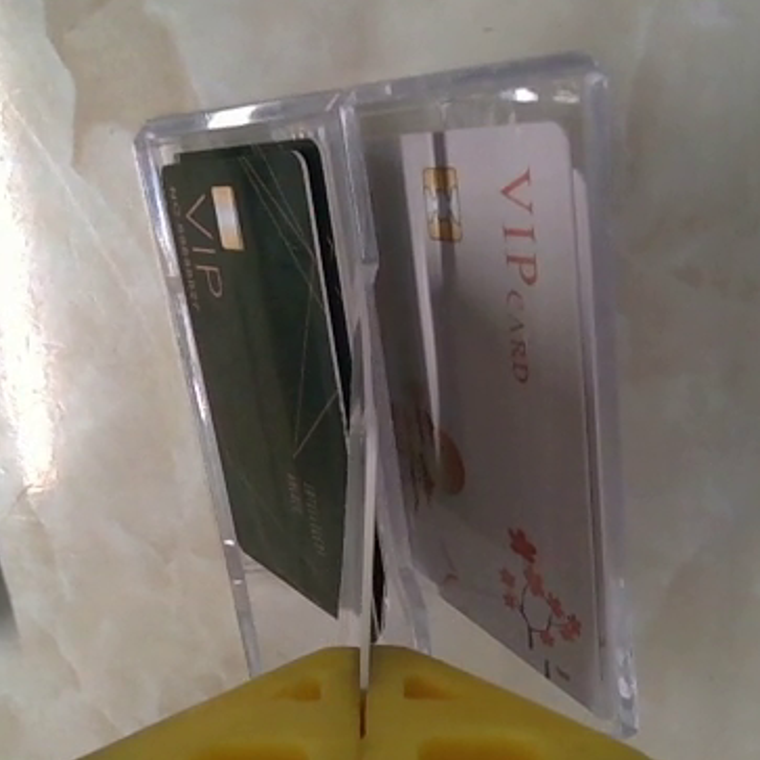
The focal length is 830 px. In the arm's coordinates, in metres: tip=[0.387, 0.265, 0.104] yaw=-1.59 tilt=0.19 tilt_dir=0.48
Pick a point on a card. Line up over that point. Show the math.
Card: at (250, 222)
Going straight down, the gripper lands at: (401, 421)
Offset right in the picture ≈ -0.026 m
Offset up in the picture ≈ 0.046 m
Picture right, in the arm's axes = (cos(yaw), sin(yaw)) = (cos(-1.59), sin(-1.59)) = (-0.019, -1.000)
Picture up, in the arm's axes = (-sin(yaw), cos(yaw)) = (1.000, -0.019)
Move = offset right × picture right + offset up × picture up = -0.026 × (-0.019, -1.000) + 0.046 × (1.000, -0.019) = (0.046, 0.025) m
Goal = tip + move = (0.387, 0.265) + (0.046, 0.025) = (0.433, 0.290) m
Distance to move = √(0.046² + 0.025²) = 0.052 m
Already lined up (within 0.02 m)? 0.052 ≥ 0.02, so no
